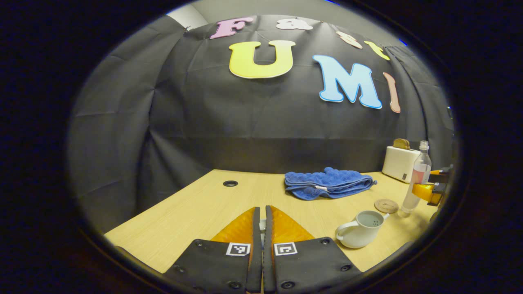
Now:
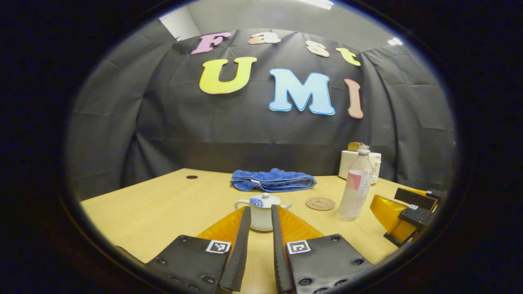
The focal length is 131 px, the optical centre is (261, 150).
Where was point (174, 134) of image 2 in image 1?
[200, 129]
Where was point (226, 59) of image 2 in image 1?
[258, 42]
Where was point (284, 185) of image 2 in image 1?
[348, 188]
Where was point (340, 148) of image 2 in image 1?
[384, 143]
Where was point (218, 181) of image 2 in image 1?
[266, 188]
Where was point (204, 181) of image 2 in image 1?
[250, 190]
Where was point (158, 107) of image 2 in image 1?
[176, 97]
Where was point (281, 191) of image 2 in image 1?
[345, 195]
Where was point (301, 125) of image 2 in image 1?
[353, 119]
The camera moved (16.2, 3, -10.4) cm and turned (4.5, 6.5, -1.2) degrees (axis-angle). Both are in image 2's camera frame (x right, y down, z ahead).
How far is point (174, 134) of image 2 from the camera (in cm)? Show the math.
Match in image 1: (200, 129)
Lens distortion: too large to triangulate
Depth by eye ≈ 63.5 cm
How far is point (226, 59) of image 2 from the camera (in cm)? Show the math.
Match in image 1: (258, 42)
Lens distortion: too large to triangulate
Depth by eye ≈ 61.9 cm
